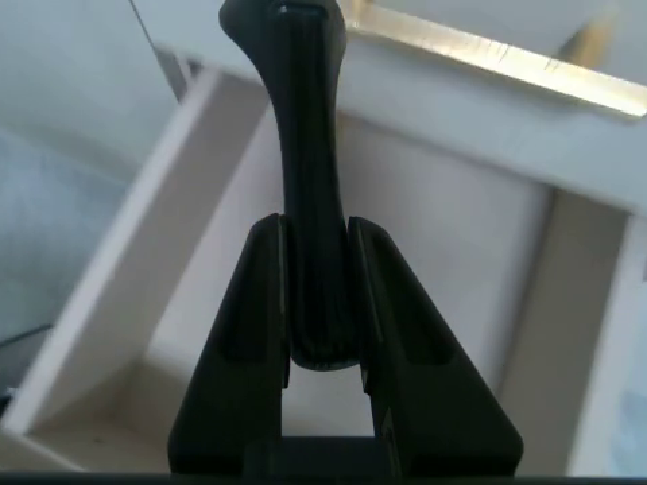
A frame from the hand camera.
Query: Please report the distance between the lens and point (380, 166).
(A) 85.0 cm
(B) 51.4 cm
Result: B
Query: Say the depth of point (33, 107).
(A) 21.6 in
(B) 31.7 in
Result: A
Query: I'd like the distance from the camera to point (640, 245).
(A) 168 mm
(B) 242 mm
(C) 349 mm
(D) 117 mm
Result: C
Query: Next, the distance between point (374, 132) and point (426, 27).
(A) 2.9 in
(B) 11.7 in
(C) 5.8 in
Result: B
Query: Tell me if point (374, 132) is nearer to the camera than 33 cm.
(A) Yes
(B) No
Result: B
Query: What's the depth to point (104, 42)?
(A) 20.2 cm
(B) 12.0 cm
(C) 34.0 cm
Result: C
